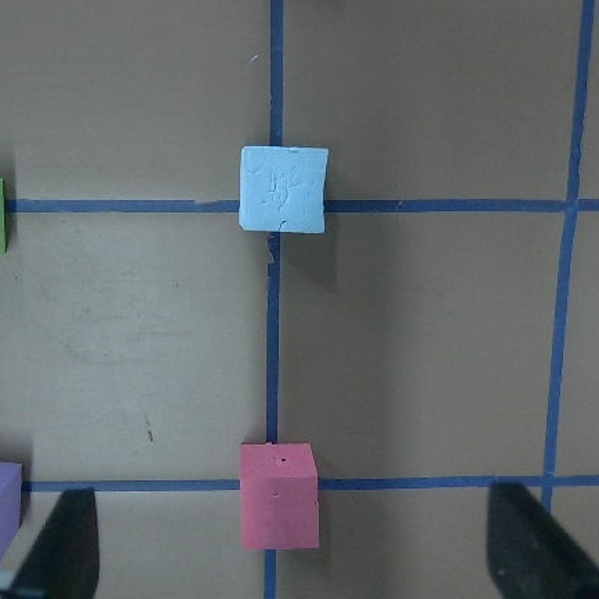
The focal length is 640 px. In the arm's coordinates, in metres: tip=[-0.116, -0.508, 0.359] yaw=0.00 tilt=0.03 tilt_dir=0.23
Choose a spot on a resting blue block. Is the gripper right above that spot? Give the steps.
Resting blue block: at (282, 178)
Spot straight below the gripper: (246, 293)
Error right in the picture ≈ 0.025 m
Error up in the picture ≈ 0.090 m
Picture right, in the arm's axes = (cos(yaw), sin(yaw)) = (cos(0.00), sin(0.00)) = (1.000, 0.000)
Picture up, in the arm's axes = (-sin(yaw), cos(yaw)) = (0.000, 1.000)
Move = error right · picture right + error up · picture up = 0.025 · (1.000, 0.000) + 0.090 · (0.000, 1.000) = (0.025, 0.090) m
Target = tip + move = (-0.116, -0.508) + (0.025, 0.090) = (-0.091, -0.418) m
Length of the move = √(0.025² + 0.090²) = 0.093 m
Lined up (within 0.02 m)? 0.093 ≥ 0.02, so no
